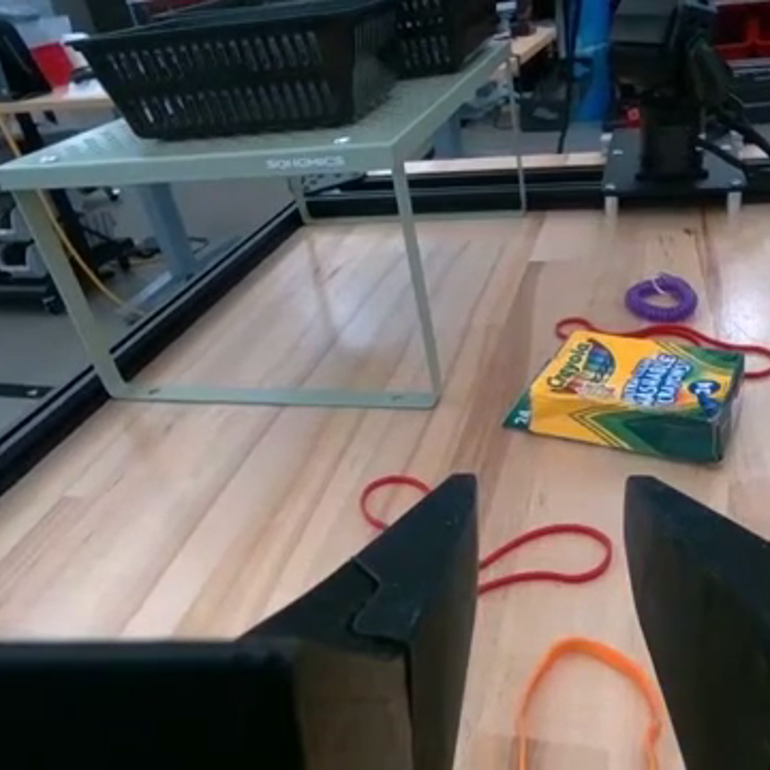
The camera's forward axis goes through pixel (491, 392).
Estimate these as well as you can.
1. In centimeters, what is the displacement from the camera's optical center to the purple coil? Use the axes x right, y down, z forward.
(12.4, -7.4, 48.4)
